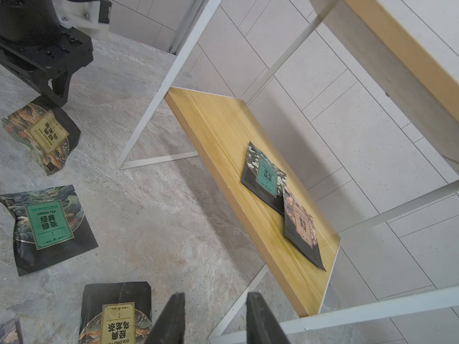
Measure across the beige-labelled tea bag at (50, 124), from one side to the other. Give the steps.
True size ≈ 6.4 cm
Edge pixels: (26, 148), (64, 112)
Size in pixels = √((64 - 26)² + (148 - 112)²) = 52 px
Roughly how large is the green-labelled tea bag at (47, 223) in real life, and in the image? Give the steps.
True size ≈ 8.7 cm
Edge pixels: (38, 191), (58, 262)
Size in pixels = √((58 - 38)² + (262 - 191)²) = 74 px
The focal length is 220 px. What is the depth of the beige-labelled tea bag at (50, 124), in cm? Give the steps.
Depth = focal length × true size / size in pixels = 220 × 6.4 / 52 = 27.1 cm
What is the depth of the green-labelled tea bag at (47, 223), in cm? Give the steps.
Depth = focal length × true size / size in pixels = 220 × 8.7 / 74 = 25.9 cm
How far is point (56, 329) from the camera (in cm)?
21.4
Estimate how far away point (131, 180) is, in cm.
36.7
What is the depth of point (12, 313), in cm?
20.1
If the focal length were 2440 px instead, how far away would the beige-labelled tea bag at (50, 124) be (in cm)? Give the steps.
Depth = focal length × true size / size in pixels = 2440 × 6.4 / 52 = 300.3 cm
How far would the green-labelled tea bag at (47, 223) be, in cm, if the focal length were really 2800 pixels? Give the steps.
Depth = focal length × true size / size in pixels = 2800 × 8.7 / 74 = 329.2 cm
